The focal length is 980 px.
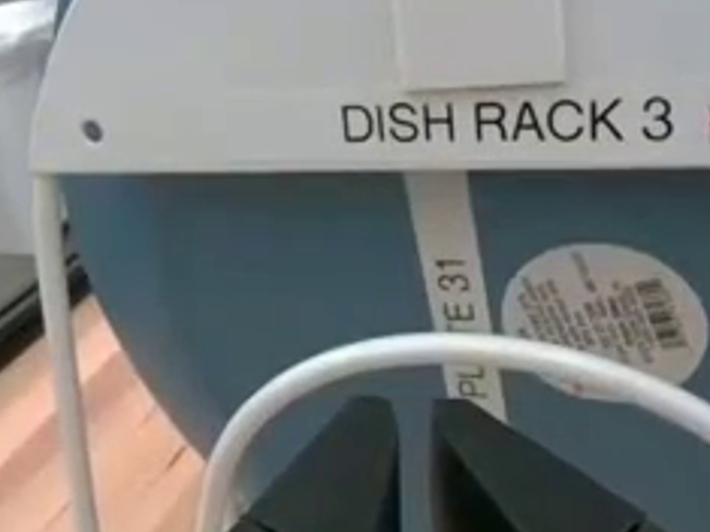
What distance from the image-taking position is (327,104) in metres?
0.163

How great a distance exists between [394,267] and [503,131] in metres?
0.038

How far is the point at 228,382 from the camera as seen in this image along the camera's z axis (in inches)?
8.27

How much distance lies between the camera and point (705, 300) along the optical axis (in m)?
0.163

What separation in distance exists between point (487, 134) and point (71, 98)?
0.077 m

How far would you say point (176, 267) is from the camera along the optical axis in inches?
7.91

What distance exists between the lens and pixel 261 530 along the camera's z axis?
7.2cm

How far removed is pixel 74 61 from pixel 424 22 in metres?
0.066

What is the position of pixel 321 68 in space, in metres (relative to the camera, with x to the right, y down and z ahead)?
(-0.006, -0.032, 0.161)

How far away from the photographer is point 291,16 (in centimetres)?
16.0

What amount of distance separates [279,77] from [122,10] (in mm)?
32

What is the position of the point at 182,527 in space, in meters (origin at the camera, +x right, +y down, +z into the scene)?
(-0.065, 0.098, 0.364)

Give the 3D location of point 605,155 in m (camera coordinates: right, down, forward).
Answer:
(0.038, -0.017, 0.149)

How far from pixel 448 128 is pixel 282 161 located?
30 millimetres

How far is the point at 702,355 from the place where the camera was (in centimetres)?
16.7

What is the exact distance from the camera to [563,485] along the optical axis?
0.082 m

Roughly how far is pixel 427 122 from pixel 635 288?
0.045m

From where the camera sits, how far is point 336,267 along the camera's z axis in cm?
18.6
